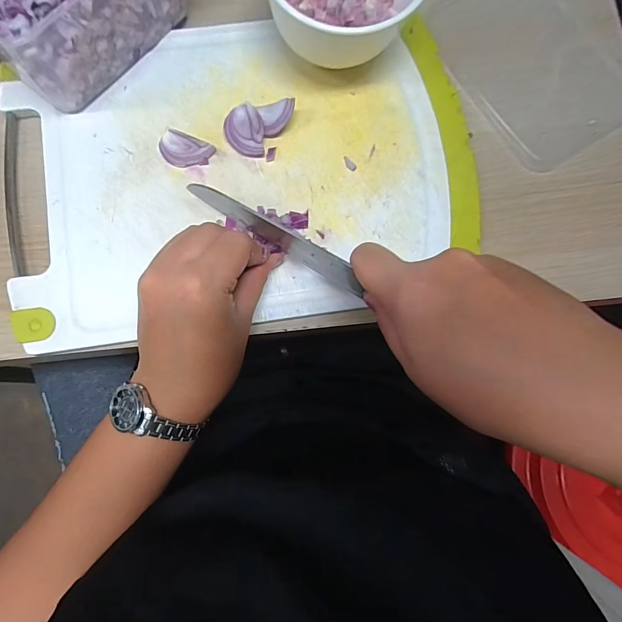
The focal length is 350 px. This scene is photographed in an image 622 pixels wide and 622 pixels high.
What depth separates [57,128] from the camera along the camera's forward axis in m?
0.263

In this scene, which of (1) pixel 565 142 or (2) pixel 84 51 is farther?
(1) pixel 565 142

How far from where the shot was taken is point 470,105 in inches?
12.94

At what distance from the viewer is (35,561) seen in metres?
0.185

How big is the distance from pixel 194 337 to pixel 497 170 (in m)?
0.285

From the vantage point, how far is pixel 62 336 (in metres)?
0.228

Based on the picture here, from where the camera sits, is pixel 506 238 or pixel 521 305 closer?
pixel 521 305

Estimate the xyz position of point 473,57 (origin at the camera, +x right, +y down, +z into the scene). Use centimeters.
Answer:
(13.2, -21.0, 33.5)

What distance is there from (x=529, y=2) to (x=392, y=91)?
0.497ft

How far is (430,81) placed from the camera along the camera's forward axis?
0.317m

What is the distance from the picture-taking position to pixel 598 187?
32.5 centimetres

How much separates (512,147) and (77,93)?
0.345 metres

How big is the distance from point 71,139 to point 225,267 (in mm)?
193

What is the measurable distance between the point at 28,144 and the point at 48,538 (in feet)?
0.967

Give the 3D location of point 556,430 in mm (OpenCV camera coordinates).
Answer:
(89, 46, 138)

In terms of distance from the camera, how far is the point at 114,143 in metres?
0.268

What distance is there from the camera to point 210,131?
0.281m

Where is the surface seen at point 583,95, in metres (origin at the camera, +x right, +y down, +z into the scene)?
(0.224, -0.177, 0.343)

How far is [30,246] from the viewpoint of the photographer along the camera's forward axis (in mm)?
249

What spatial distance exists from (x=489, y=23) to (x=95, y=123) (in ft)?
1.107

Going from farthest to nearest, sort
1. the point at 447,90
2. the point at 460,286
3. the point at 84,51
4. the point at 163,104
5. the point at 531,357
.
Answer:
the point at 447,90 > the point at 163,104 > the point at 84,51 > the point at 460,286 > the point at 531,357

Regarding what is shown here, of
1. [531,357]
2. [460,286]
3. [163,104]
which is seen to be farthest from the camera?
[163,104]

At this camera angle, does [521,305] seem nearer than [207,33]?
Yes
